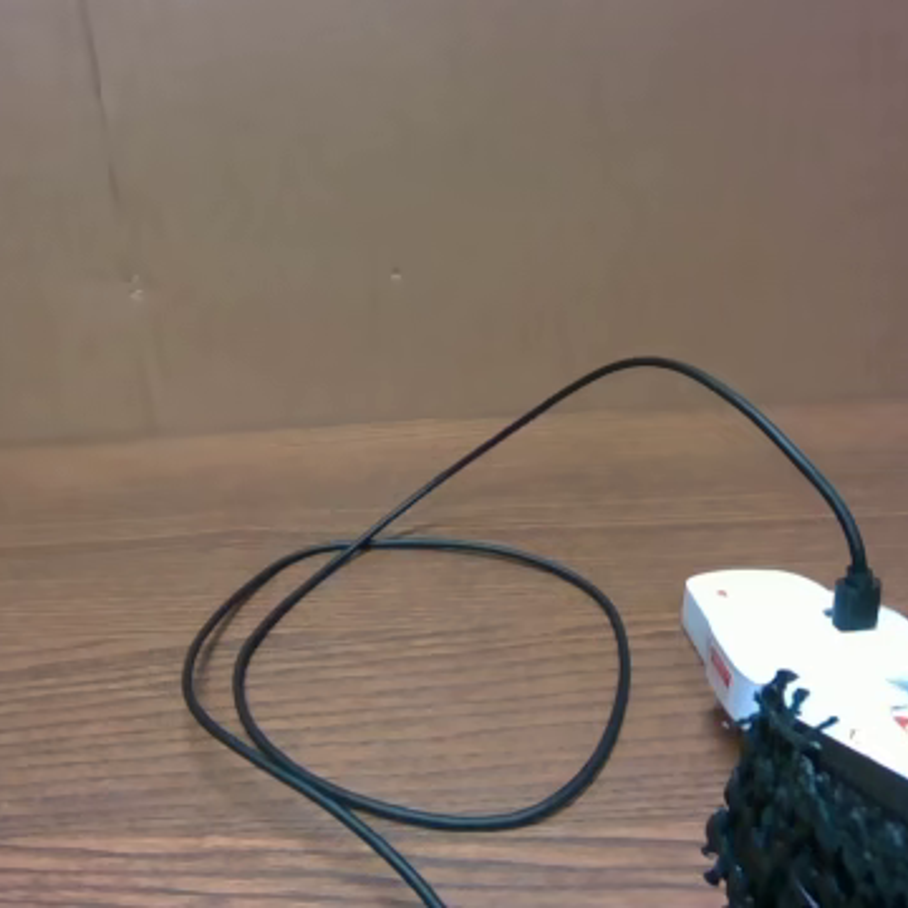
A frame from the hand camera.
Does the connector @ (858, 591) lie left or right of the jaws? right
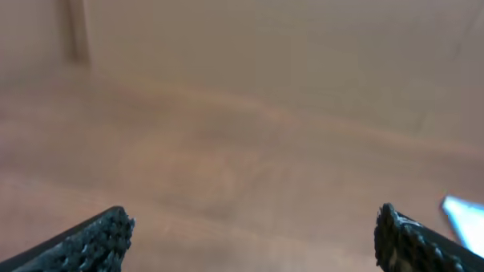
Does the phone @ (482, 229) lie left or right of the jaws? right
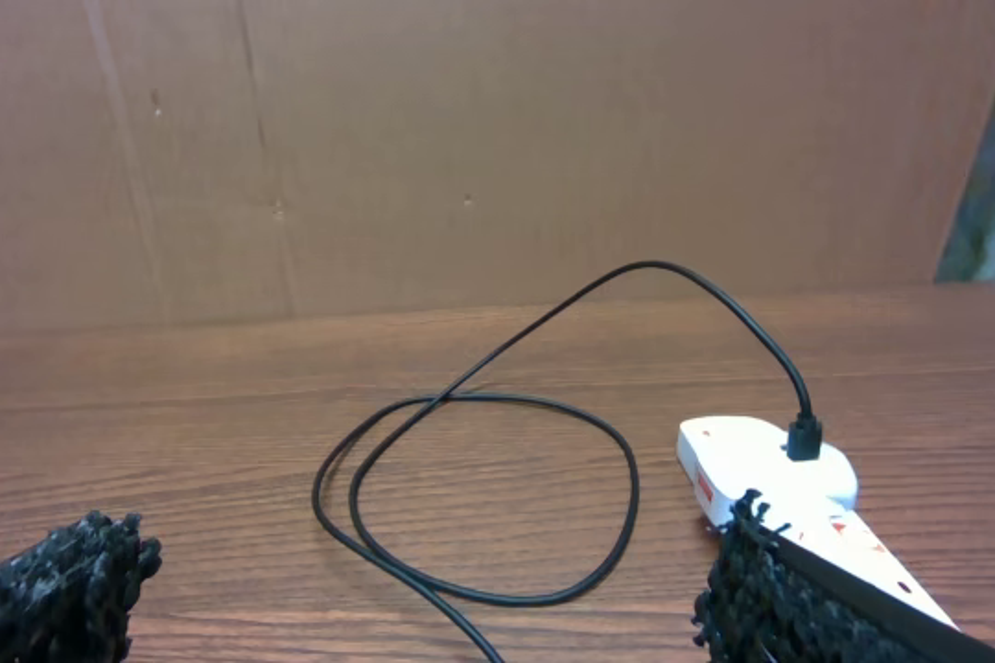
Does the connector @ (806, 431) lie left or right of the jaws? right
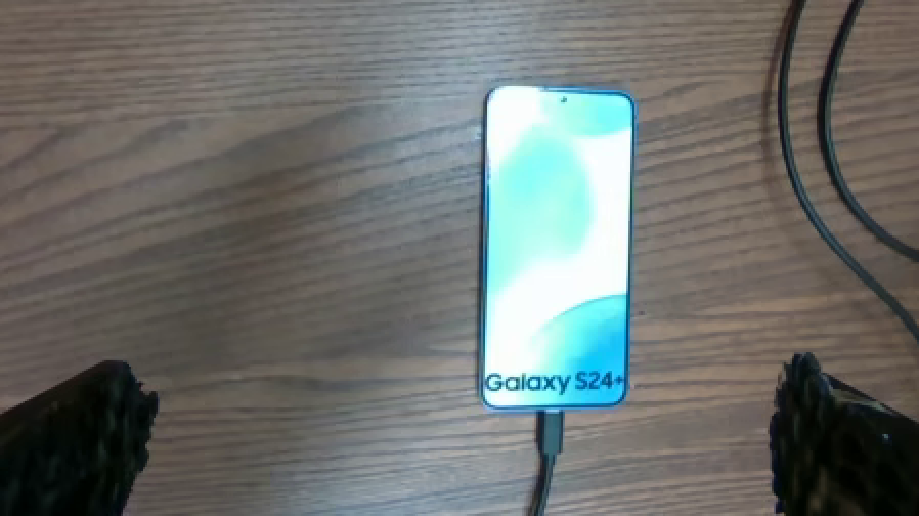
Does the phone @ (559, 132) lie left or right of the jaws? right
